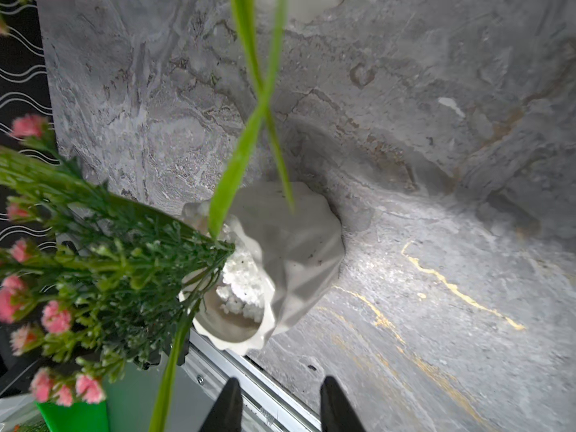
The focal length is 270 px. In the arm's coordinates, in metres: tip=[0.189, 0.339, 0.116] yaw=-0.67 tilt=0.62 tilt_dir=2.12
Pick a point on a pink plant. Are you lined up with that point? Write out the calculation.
Pink plant: pixel (57, 317)
Spot straight below the gripper: (377, 285)
Gap right in the picture ≈ -0.070 m
Gap up in the picture ≈ 0.024 m (measured parallel to the ground, though from here the point appears below the landing spot)
Picture right, in the arm's axes = (cos(yaw), sin(yaw)) = (cos(-0.67), sin(-0.67)) = (0.784, -0.621)
Picture up, in the arm's axes = (-sin(yaw), cos(yaw)) = (0.621, 0.784)
Move = gap right × picture right + gap up × picture up = -0.070 × (0.784, -0.621) + 0.024 × (0.621, 0.784) = (-0.040, 0.062) m
Target = tip + move = (0.189, 0.339) + (-0.040, 0.062) = (0.149, 0.401) m
Distance to move = √((-0.040)² + 0.062²) = 0.074 m
Lined up (within 0.02 m)? 0.074 ≥ 0.02, so no
